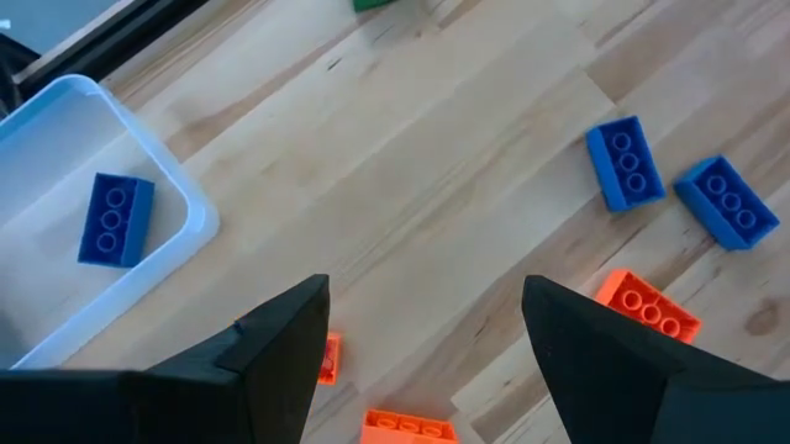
Should the camera swing right or left to bring the orange block at column 626, row 295 toward the centre of the view?
right
Suppose the image were accidentally flipped left-to-right. On which side of centre would the blue block at column 714, row 191 then be, right or left?
left
